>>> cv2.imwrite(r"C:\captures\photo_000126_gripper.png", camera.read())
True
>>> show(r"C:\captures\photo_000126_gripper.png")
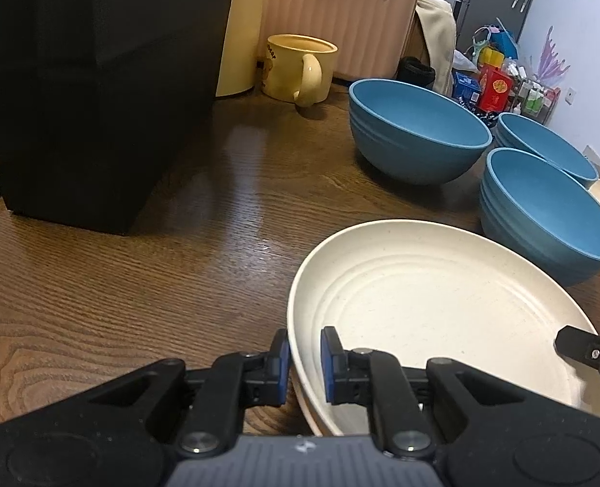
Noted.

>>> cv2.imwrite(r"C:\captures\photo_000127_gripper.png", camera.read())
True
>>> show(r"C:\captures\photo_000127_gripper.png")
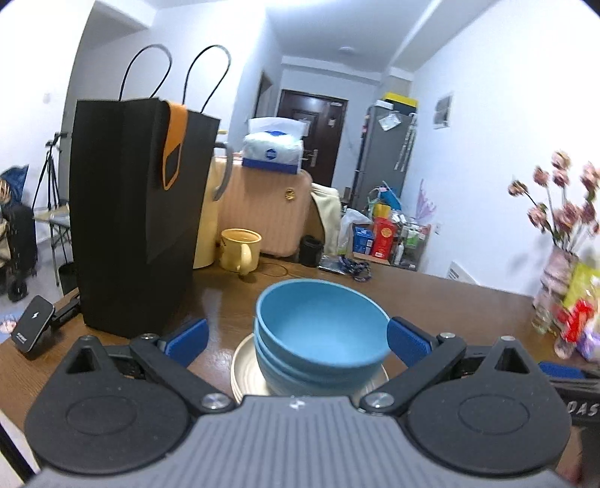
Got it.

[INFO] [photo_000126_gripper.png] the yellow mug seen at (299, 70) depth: 430 millimetres
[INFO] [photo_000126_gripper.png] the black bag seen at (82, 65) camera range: 162 millimetres
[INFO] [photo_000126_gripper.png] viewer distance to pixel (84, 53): 157 millimetres
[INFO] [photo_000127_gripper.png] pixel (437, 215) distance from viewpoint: 2144 millimetres
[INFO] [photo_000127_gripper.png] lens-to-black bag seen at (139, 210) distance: 295 millimetres
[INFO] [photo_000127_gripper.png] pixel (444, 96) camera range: 2132 millimetres
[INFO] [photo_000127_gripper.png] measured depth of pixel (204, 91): 2548 millimetres
